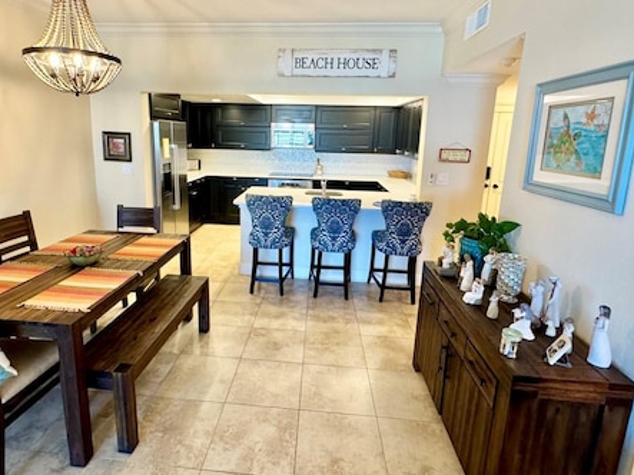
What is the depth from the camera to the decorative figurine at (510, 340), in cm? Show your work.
Edge pixels: (510, 326), (510, 358)
Real span across the view ≈ 12.5 cm
Span in the image = 358 − 326 = 32 px
Focal length ≈ 370 px
Distance = focal length × real span ÷ span in the image = 370 × 12.5 ÷ 32 = 144.5 cm
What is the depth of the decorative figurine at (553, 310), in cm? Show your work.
Edge pixels: (553, 275), (550, 337)
Real span across the view ≈ 26.7 cm
Span in the image = √((553 − 550)² + (337 − 275)²) = 62 px
Distance = focal length × real span ÷ span in the image = 370 × 26.7 ÷ 62 = 159.3 cm
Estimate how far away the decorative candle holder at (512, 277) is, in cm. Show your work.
Edge pixels: (512, 253), (507, 302)
Real span across the view ≈ 25.6 cm
Span in the image = √((512 − 507)² + (302 − 253)²) = 49 px
Distance = focal length × real span ÷ span in the image = 370 × 25.6 ÷ 49 = 193.3 cm
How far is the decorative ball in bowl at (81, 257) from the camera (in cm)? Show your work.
Edge pixels: (65, 255), (100, 255)
Real span across the view ≈ 21.7 cm
Span in the image = 100 − 65 = 35 px
Distance = focal length × real span ÷ span in the image = 370 × 21.7 ÷ 35 = 229.4 cm
